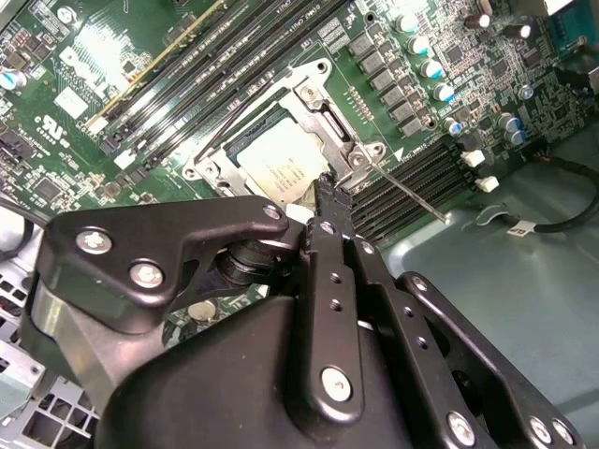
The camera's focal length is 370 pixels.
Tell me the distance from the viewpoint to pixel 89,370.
Pixel 89,370 lies at roughly 6.5 centimeters from the camera.
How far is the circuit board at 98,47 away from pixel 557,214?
The direct distance between the circuit board at 98,47 and pixel 557,214 works out to 24.5 centimeters.
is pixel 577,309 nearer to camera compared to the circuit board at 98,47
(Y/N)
Y
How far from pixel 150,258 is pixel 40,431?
distance from pixel 40,431 to pixel 150,258 is roughly 22.7 centimeters
